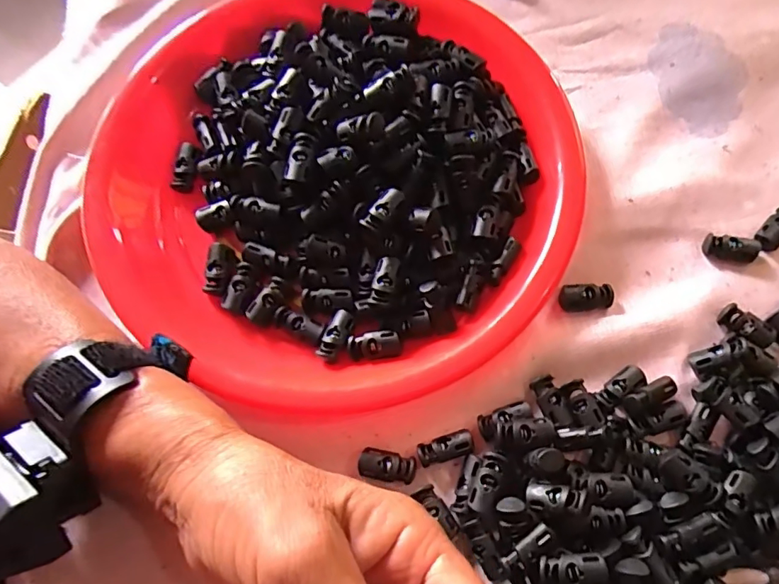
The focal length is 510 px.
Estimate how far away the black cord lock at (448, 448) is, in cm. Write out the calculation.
Edge pixels: (417, 457), (473, 439)
Real size: about 2.9 cm
Apparent size = sqrt((473 - 417)^2 + (457 - 439)^2) = 59 px
Depth = focal length * real size / apparent size = 510 * 2.9 / 59 = 25.1 cm
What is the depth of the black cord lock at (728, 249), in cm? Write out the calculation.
Edge pixels: (702, 245), (759, 254)
Real size: about 3.2 cm
Apparent size = sqrt((759 - 702)^2 + (254 - 245)^2) = 58 px
Depth = focal length * real size / apparent size = 510 * 3.2 / 58 = 28.1 cm
